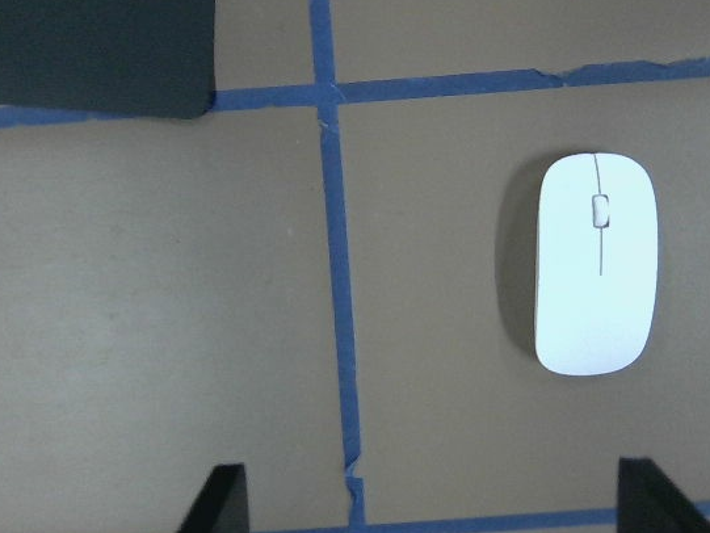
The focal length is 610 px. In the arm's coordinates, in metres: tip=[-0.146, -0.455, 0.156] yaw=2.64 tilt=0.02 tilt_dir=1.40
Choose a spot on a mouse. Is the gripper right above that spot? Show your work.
Mouse: at (597, 205)
Going straight down, the gripper lands at: (404, 324)
Gap right in the picture ≈ 0.091 m
Gap up in the picture ≈ 0.061 m
Picture right, in the arm's axes = (cos(yaw), sin(yaw)) = (cos(2.64), sin(2.64)) = (-0.877, 0.481)
Picture up, in the arm's axes = (-sin(yaw), cos(yaw)) = (-0.481, -0.877)
Move = gap right × picture right + gap up × picture up = 0.091 × (-0.877, 0.481) + 0.061 × (-0.481, -0.877) = (-0.109, -0.010) m
New position = tip + move = (-0.146, -0.455) + (-0.109, -0.010) = (-0.255, -0.465) m
Length of the move = √((-0.109)² + (-0.010)²) = 0.109 m
Lined up (within 0.02 m)? 0.109 ≥ 0.02, so no
